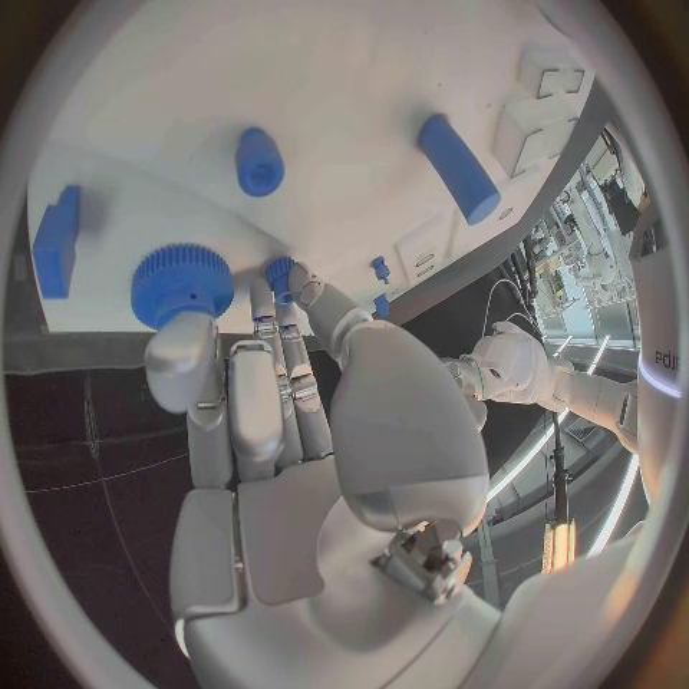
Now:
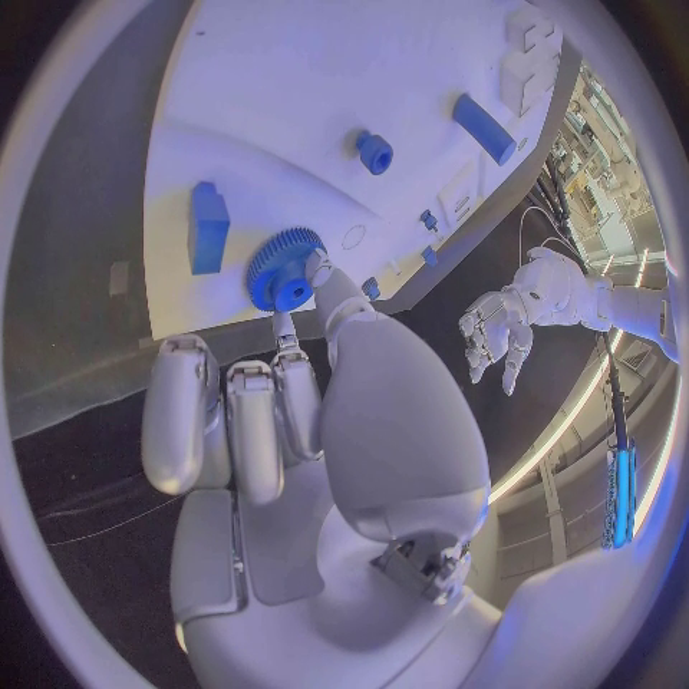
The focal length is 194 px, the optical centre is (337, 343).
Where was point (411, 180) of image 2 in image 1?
[351, 215]
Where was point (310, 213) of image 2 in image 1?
[204, 231]
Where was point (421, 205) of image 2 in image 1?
[372, 251]
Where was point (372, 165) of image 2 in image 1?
[243, 180]
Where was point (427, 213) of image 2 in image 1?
[379, 260]
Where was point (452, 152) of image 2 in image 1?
[419, 197]
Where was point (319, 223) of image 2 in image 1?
[219, 244]
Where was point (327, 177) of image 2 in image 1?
[208, 190]
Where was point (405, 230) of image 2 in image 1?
[349, 273]
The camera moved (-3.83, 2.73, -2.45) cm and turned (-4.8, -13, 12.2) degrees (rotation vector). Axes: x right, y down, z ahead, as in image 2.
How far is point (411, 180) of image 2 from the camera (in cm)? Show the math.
Same point in image 1: (351, 215)
Lens distortion: too large to triangulate
Depth ≈ 11.9 cm
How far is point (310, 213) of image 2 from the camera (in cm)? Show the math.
Same point in image 1: (204, 231)
Lens distortion: too large to triangulate
Depth ≈ 11.0 cm
